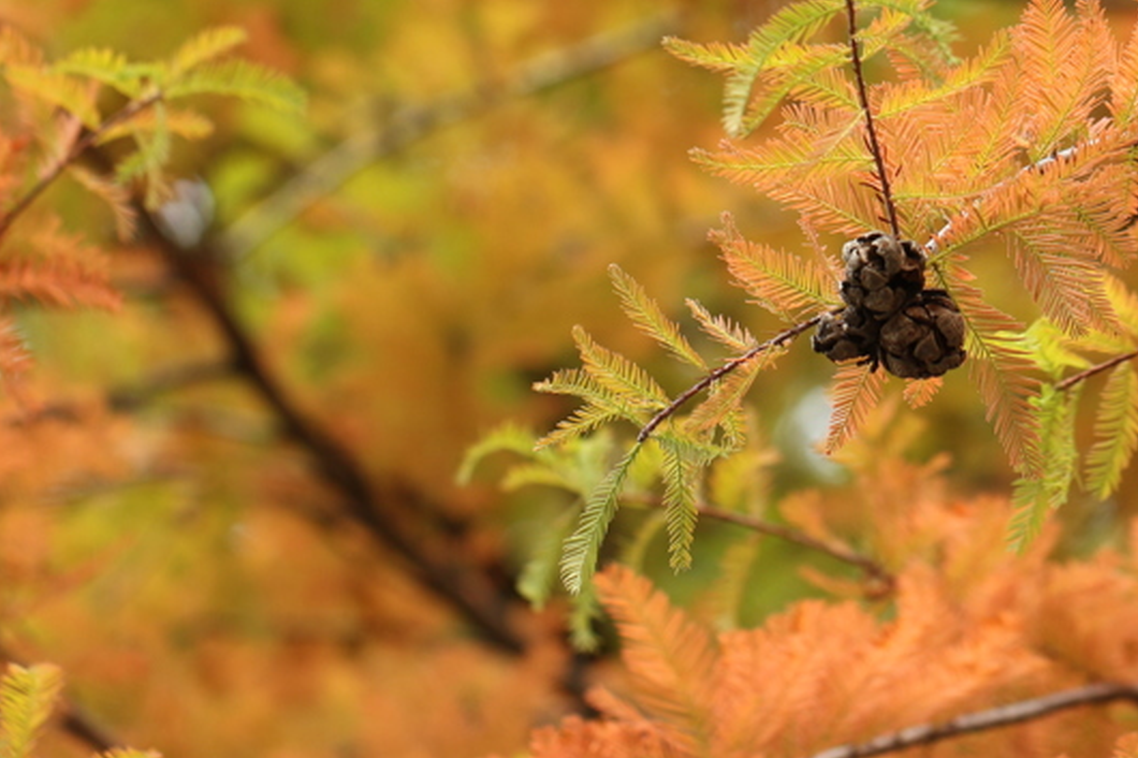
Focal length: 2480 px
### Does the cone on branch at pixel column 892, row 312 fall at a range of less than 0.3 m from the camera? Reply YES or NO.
NO

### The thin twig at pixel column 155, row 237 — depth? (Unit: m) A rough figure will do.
about 0.73 m

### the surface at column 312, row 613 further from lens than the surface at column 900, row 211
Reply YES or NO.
YES

